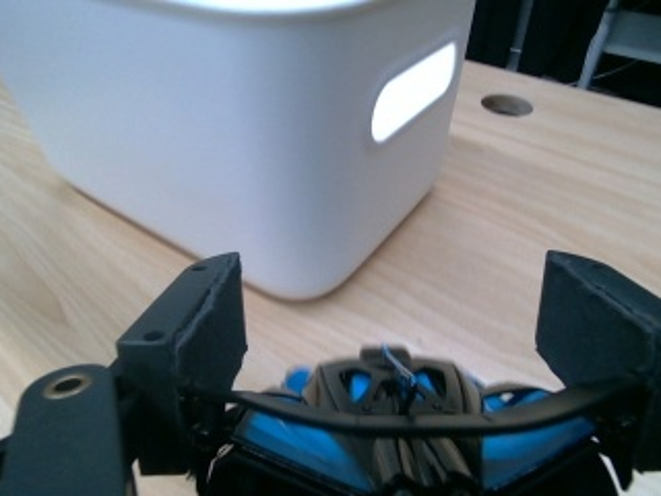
[request] Where along the depth axis is the spot at pixel (x=441, y=189), counting from the camera?
[reply] about 32.2cm
[request] Which lies at the greater depth: the spot at pixel (x=639, y=426) or the spot at pixel (x=401, y=162)?
[reply] the spot at pixel (x=401, y=162)
[request] Checking: how far is the spot at pixel (x=492, y=147) from my camera right now?
[reply] about 36.4cm
